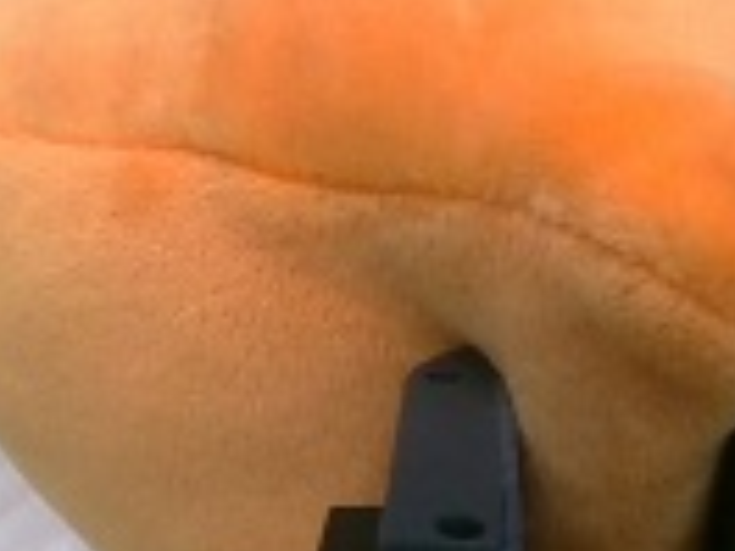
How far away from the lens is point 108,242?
0.11 m

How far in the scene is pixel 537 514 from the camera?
93mm

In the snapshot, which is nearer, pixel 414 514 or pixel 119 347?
pixel 414 514

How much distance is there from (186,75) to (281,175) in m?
0.01

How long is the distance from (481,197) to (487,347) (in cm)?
1.3

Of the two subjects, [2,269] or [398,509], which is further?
[2,269]

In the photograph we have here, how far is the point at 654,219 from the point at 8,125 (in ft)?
0.20

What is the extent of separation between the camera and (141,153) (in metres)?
0.11

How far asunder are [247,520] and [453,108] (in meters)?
0.04

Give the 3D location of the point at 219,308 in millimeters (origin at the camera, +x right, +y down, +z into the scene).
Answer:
(-12, 3, 104)

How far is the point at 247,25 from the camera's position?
11.8 cm

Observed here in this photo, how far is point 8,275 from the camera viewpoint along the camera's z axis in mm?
113

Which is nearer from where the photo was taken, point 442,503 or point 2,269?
point 442,503

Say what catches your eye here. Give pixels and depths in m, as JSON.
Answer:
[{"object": "orange plush toy", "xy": [442, 197], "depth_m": 0.092}]

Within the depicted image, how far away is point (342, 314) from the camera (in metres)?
0.10

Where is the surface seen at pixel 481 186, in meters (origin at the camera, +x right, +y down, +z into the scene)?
(0.009, -0.007, 0.091)

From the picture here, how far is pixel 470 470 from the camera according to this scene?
8.3 cm

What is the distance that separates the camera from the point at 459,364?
3.83 inches
